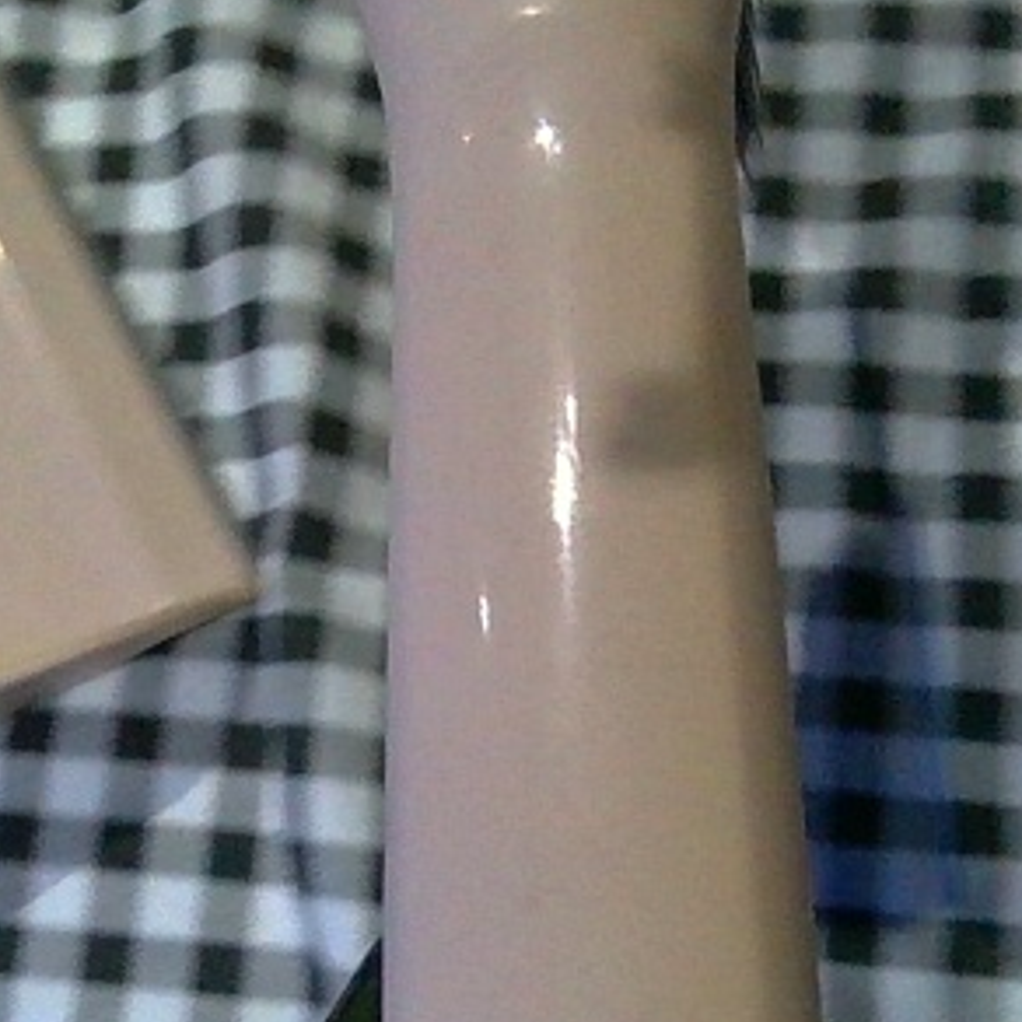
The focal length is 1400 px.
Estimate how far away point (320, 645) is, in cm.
24.5
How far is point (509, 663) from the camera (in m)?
0.08
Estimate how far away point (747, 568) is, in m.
0.08
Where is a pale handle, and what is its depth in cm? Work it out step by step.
Location: (600, 680)
Edge pixels: (388, 657), (783, 636)
Size in pixels = √((783 − 388)² + (657 − 636)²) = 396 px
Physical size ≈ 2.3 cm
Depth = focal length × physical size / size in pixels = 1400 × 2.3 / 396 = 8.1 cm
